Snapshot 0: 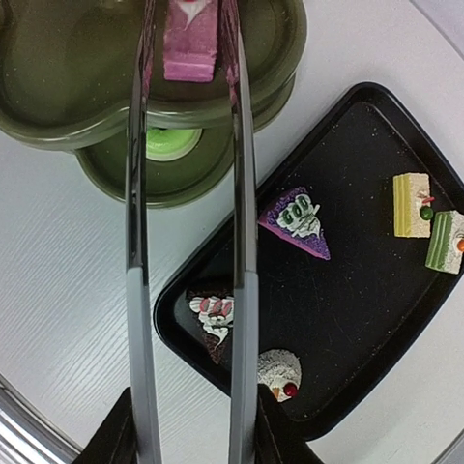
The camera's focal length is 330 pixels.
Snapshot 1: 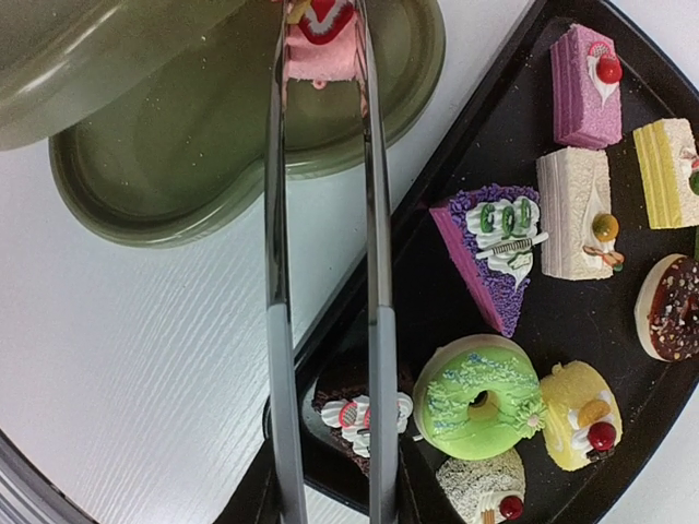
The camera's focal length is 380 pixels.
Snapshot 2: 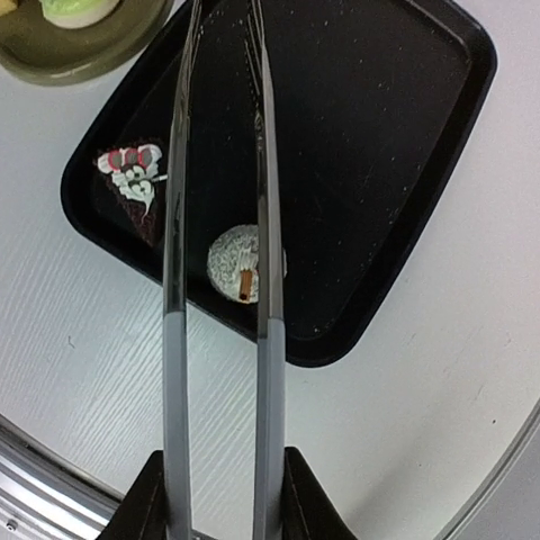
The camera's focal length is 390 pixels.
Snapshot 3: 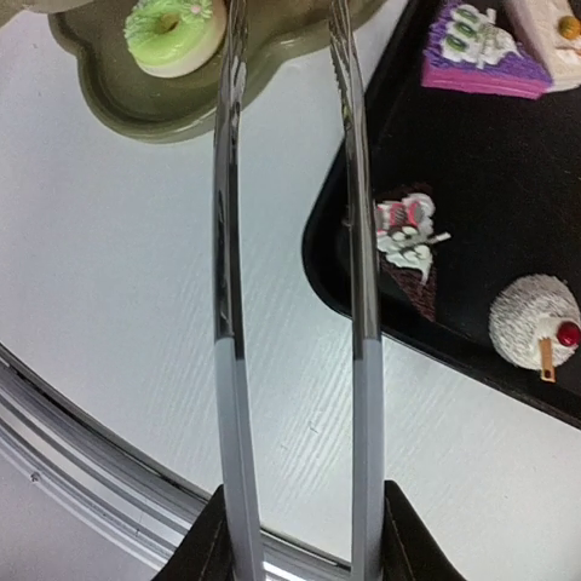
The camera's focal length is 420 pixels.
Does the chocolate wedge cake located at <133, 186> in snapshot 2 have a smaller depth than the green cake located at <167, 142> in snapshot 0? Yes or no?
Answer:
yes
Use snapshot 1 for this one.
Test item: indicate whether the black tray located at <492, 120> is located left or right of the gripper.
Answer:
right
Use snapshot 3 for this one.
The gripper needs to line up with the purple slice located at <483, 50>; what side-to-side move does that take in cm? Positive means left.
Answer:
-9.1
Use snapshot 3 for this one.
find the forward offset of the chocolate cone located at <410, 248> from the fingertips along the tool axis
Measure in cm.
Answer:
12.6
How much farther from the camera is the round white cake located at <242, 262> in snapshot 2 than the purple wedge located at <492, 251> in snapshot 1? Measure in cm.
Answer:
9.4
